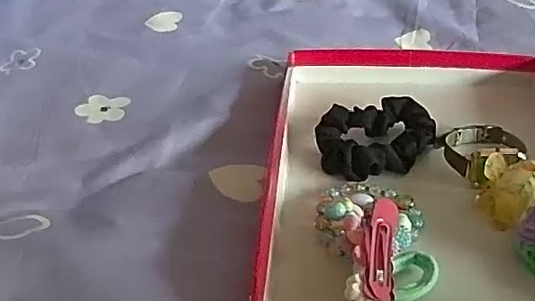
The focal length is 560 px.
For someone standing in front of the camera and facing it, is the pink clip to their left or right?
left

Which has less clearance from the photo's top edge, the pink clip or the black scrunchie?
the black scrunchie

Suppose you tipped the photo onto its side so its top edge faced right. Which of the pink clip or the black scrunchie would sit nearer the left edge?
the pink clip

